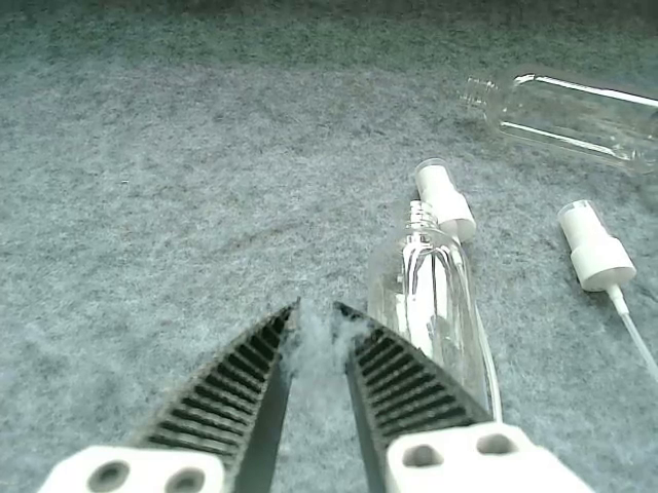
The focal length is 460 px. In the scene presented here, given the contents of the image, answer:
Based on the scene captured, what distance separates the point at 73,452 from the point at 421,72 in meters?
0.308

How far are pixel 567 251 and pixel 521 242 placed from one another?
0.025 meters

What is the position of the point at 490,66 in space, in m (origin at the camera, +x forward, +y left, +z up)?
(0.355, -0.123, 0.135)

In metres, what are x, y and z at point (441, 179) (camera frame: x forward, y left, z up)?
(0.258, -0.062, 0.036)

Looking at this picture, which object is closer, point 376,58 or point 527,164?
point 527,164

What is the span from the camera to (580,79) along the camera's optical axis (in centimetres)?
35.6

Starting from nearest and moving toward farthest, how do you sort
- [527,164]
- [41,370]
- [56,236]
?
[41,370], [56,236], [527,164]

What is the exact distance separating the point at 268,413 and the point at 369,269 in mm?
136

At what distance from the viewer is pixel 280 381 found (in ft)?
0.361

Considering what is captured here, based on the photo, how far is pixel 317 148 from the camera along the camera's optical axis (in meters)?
0.279

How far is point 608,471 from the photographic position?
0.604ft

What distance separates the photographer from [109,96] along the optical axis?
0.287 m

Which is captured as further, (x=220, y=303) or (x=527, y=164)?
(x=527, y=164)

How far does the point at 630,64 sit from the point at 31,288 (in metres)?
0.452

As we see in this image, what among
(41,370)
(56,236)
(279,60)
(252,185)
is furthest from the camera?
(279,60)

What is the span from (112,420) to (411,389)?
13.2 cm

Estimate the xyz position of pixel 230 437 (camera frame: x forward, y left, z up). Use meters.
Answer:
(0.085, 0.018, -0.035)

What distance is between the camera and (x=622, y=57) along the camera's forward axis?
1.272 ft

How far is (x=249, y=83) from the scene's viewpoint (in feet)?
1.017

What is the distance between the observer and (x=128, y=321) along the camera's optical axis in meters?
0.200

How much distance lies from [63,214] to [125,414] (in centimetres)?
11.0

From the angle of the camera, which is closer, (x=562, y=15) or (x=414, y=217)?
(x=414, y=217)

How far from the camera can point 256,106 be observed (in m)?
0.296
